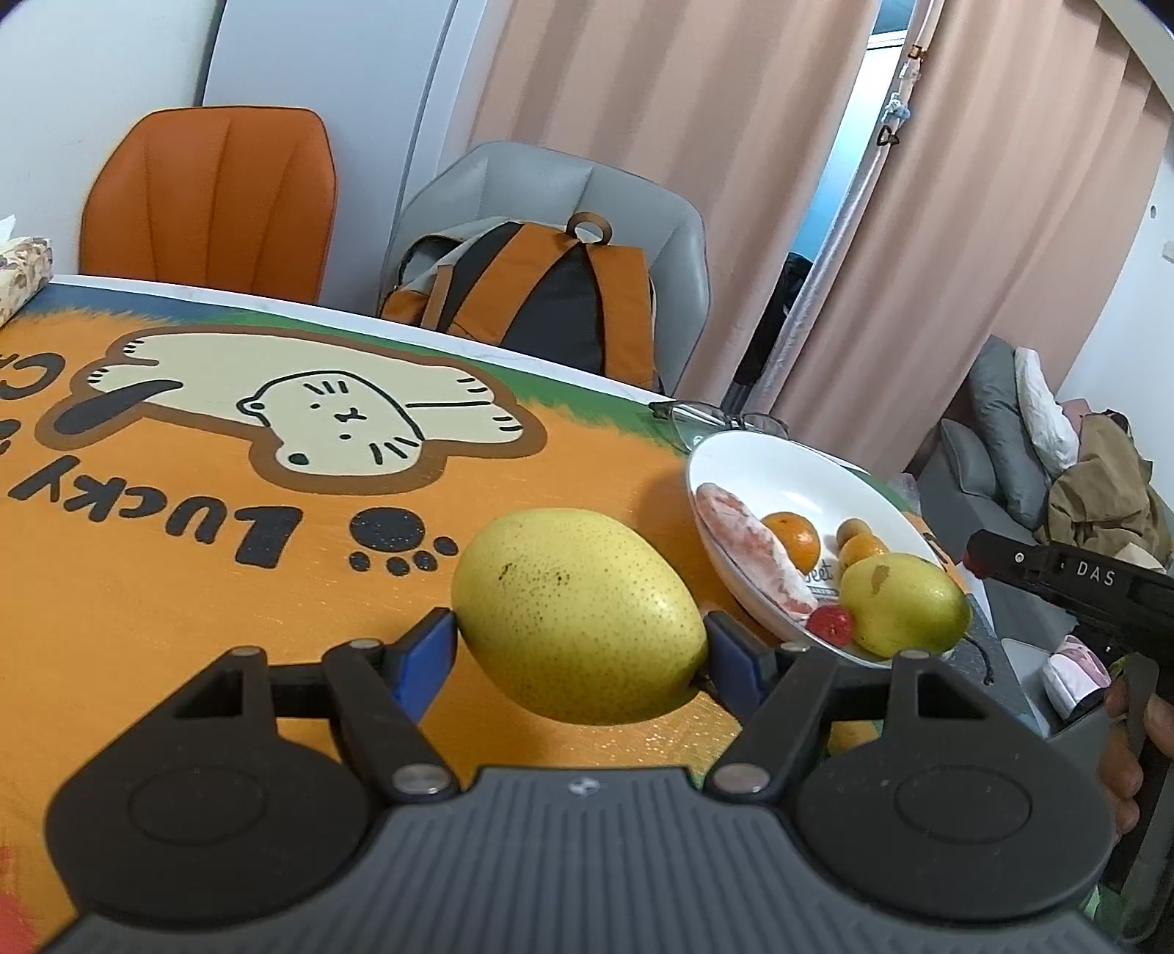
Query: Work out how far the white plate at (776, 475) is from the camera's viewpoint. I need it in centimeters.
Result: 37.4 centimeters
Query: Would you mind estimating how wide the large yellow pear at (572, 614) is in centimeters?
Result: 6.2 centimeters
Query: How far into the scene is the small red fruit at (833, 624), counting from the camera in centimeters?
Result: 25.6 centimeters
